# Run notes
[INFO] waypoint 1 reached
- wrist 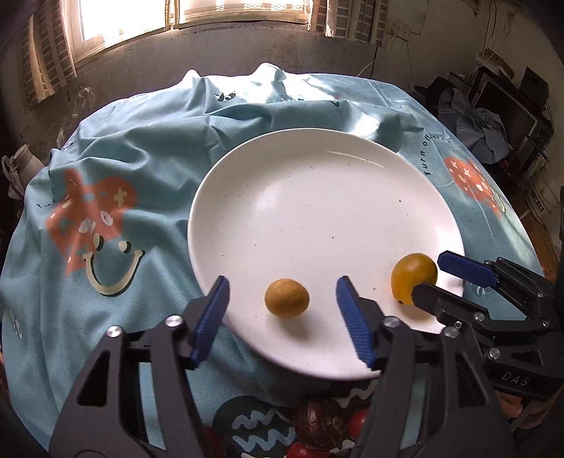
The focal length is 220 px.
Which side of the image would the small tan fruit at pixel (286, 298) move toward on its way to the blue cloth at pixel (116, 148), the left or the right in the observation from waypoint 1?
left
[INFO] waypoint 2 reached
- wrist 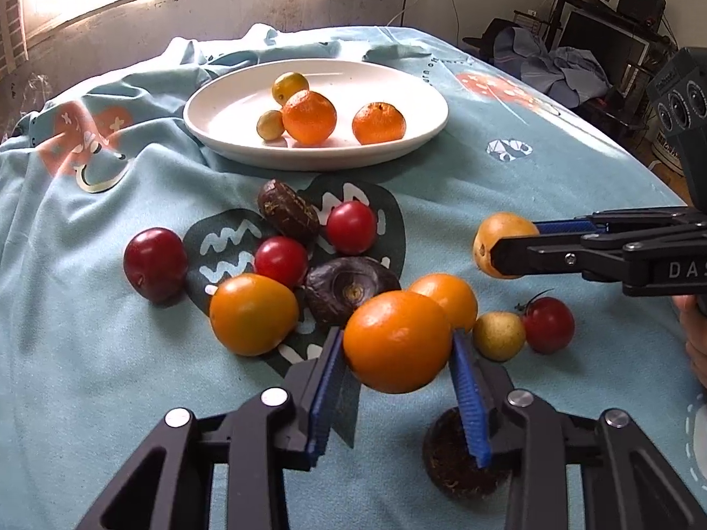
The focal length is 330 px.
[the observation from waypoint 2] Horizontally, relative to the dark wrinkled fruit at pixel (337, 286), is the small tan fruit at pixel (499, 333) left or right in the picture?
right
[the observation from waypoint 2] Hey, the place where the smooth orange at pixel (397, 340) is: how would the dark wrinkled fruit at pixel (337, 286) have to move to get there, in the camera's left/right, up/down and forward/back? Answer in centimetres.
right: 2.8, down: 1.0 and back: 5.7
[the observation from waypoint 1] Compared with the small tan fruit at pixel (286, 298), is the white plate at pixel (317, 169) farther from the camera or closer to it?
farther
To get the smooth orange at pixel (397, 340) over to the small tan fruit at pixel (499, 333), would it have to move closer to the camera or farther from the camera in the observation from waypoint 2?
farther
